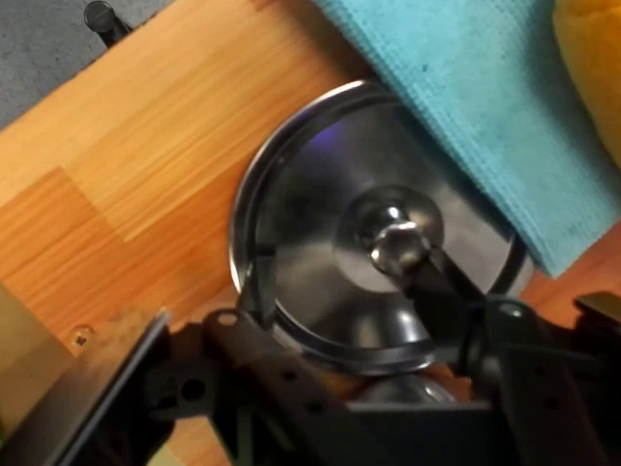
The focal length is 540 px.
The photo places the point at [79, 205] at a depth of 153 mm.
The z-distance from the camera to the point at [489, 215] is 178 mm.
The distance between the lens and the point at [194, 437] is 185 mm.
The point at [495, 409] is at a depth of 96 mm.
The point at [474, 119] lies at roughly 161 mm from the camera.
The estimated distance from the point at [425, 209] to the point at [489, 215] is 22 mm.
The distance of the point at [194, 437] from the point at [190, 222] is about 78 mm.
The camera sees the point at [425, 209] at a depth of 173 mm.
